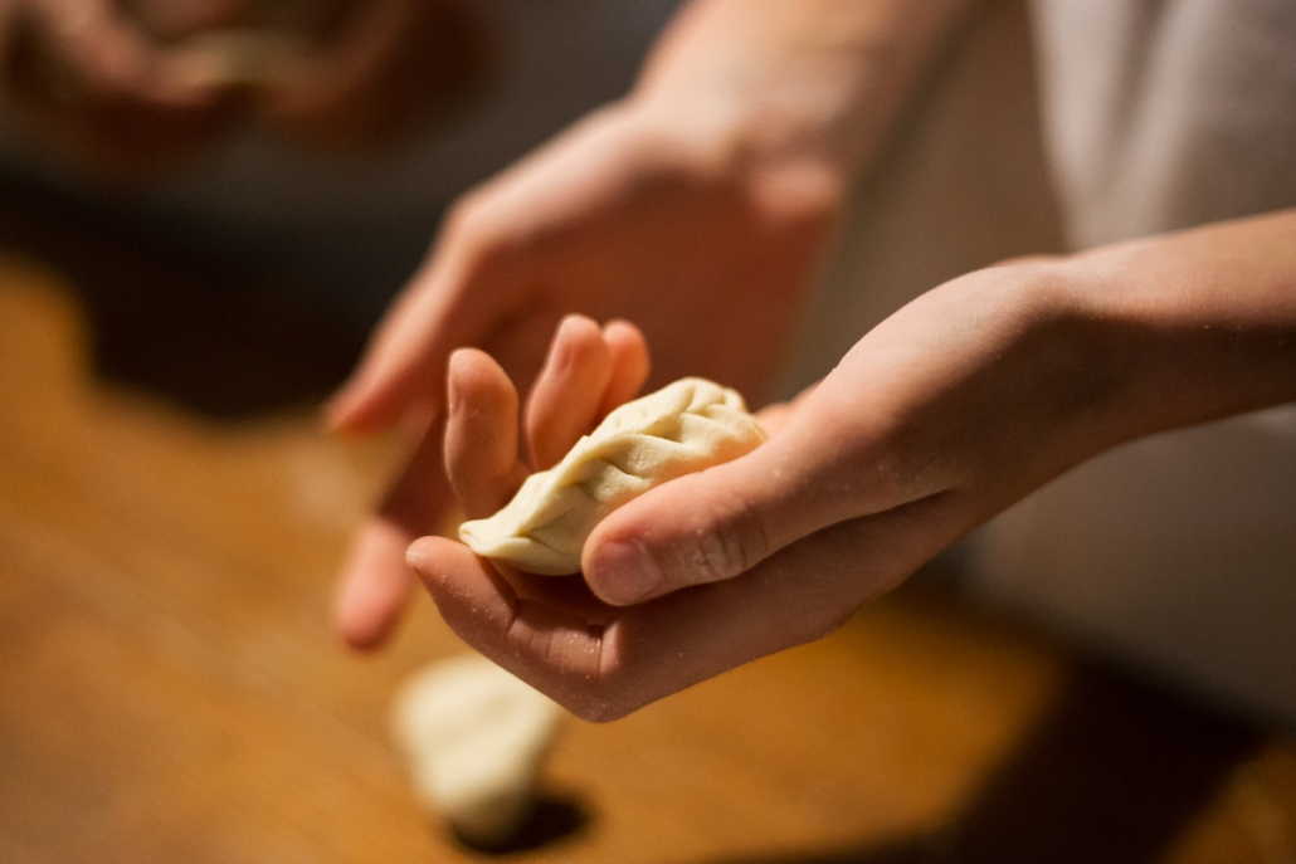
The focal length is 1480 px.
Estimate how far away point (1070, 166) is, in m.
0.452
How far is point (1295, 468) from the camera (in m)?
0.417
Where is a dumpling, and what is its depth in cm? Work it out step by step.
Position in the image: (614, 472)
Edge pixels: (480, 555), (741, 396)
Span in pixels = √((741 - 480)² + (555 - 396)²) = 306 px
True span ≈ 6.3 cm
Distance = focal length · true span / span in pixels = 1480 · 6.3 / 306 = 30.5 cm
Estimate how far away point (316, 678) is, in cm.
43.9
